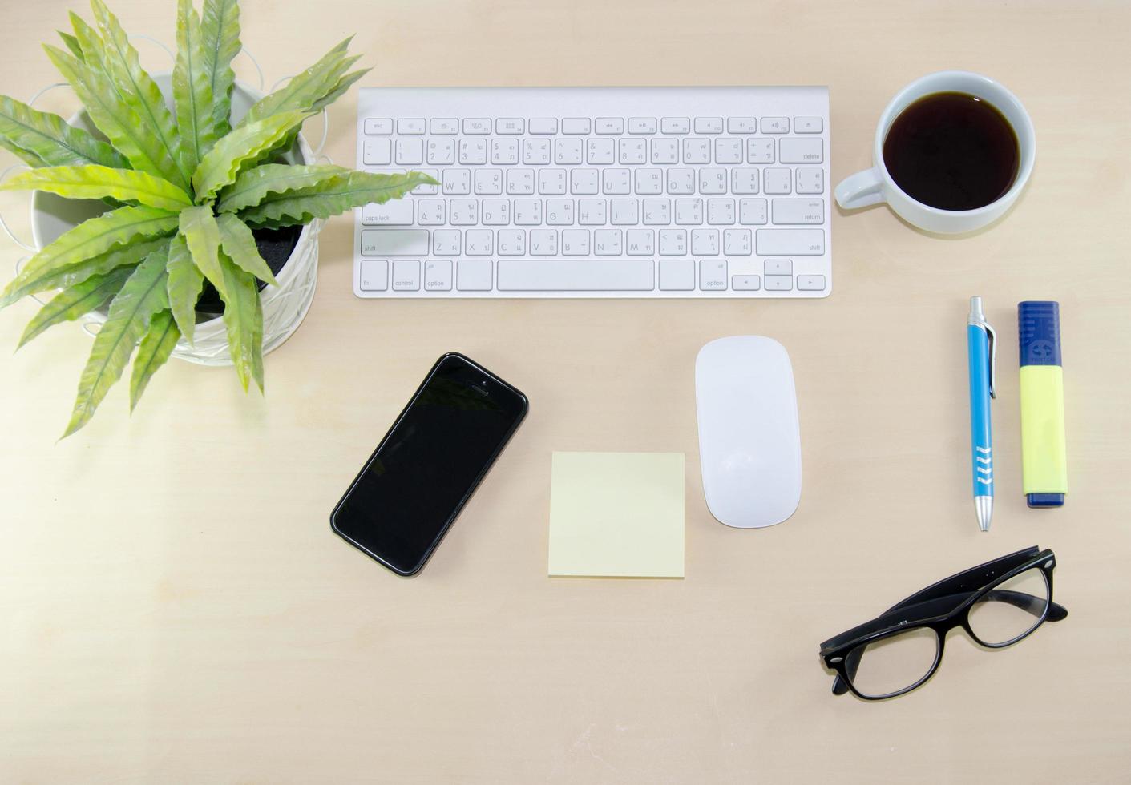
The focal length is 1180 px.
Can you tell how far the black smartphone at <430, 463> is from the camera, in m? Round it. Close to 0.69 meters.
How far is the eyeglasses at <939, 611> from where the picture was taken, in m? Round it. The eyeglasses at <939, 611> sits about 0.66 meters away.
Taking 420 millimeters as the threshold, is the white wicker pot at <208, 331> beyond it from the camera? Yes.
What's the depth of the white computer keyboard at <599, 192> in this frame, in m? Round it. The white computer keyboard at <599, 192> sits about 0.70 meters away.
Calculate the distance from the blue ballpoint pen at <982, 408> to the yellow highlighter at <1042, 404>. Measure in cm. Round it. Best guess: 3 centimeters.
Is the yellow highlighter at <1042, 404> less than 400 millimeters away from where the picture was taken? No.
